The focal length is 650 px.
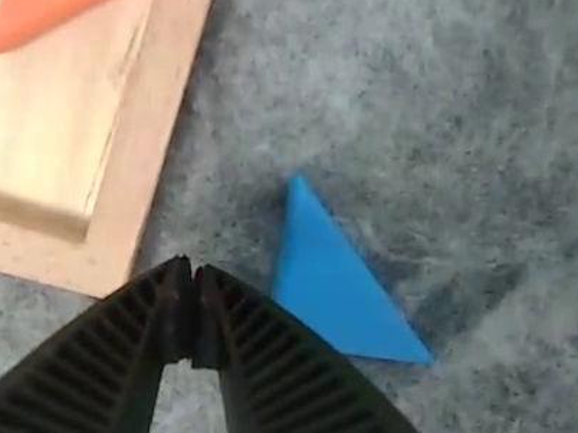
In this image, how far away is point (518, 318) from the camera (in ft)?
0.47

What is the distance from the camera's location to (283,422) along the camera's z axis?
3.42 inches

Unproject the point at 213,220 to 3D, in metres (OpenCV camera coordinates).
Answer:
(-0.015, 0.001, 0.132)

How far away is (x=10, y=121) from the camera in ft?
0.39

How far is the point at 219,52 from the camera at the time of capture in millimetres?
126

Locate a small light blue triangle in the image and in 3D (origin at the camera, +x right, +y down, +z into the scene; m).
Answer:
(335, 286), at (0.009, 0.014, 0.130)

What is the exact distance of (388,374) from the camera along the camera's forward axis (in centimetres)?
14.2

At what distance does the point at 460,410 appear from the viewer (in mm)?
146

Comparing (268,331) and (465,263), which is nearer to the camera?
(268,331)

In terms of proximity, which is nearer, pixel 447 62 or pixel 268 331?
pixel 268 331

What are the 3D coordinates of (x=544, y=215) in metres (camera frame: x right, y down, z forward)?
(0.053, 0.000, 0.141)

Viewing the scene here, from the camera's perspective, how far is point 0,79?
0.12 meters

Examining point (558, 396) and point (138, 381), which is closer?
point (138, 381)

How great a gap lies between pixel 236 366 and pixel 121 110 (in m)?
0.06

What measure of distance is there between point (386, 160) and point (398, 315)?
31mm

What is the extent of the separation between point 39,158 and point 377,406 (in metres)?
0.08

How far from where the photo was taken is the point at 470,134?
136mm

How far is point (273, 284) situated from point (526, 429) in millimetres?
66
